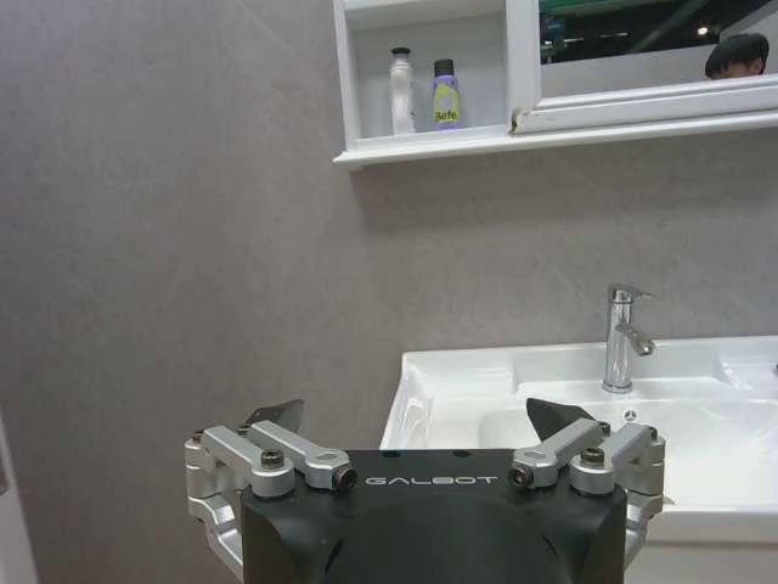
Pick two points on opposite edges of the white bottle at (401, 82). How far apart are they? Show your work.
Physical size ≈ 14.3 cm
Endpoints: (400, 47), (403, 132)
Size in pixels = √((403 − 400)² + (132 − 47)²) = 85 px
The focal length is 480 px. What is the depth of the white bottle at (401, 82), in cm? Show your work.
Distance = focal length × physical size ÷ size in pixels = 480 × 14.3 ÷ 85 = 80.8 cm
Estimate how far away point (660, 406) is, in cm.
80.6
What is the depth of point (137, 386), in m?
1.049
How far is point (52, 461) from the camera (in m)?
1.109
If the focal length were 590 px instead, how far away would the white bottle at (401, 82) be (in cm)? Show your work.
Distance = focal length × physical size ÷ size in pixels = 590 × 14.3 ÷ 85 = 99.3 cm
